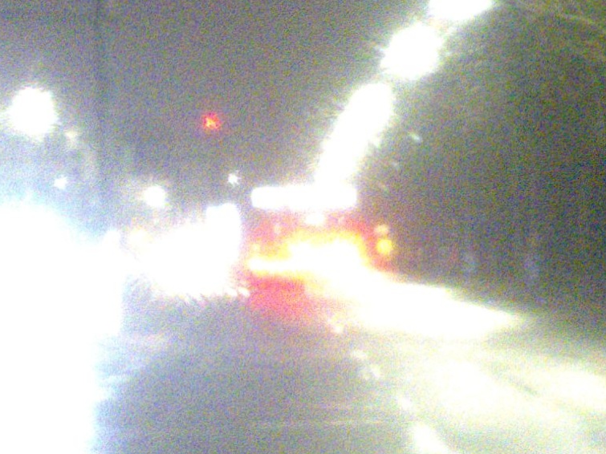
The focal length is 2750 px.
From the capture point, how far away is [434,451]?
20.9 meters

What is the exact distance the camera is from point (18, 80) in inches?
1654

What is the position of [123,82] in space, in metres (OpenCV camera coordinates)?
(-2.75, -2.20, 42.28)

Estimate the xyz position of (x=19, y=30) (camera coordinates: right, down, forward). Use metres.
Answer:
(-4.69, -3.23, 45.71)

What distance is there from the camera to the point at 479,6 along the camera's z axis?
67.3 m

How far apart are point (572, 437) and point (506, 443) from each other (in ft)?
2.32

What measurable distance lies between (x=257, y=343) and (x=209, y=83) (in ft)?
13.2

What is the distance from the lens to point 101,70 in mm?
42237

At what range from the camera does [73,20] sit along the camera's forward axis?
42.2 metres

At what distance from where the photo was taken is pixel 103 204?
42208mm

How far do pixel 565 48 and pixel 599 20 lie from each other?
3.53 feet

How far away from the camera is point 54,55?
4197 centimetres

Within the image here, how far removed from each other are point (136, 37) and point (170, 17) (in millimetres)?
3438

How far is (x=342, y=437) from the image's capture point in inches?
865

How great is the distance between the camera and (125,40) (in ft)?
149

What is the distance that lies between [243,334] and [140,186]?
2778 millimetres

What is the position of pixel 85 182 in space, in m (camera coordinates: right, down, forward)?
(-3.34, -0.67, 42.21)
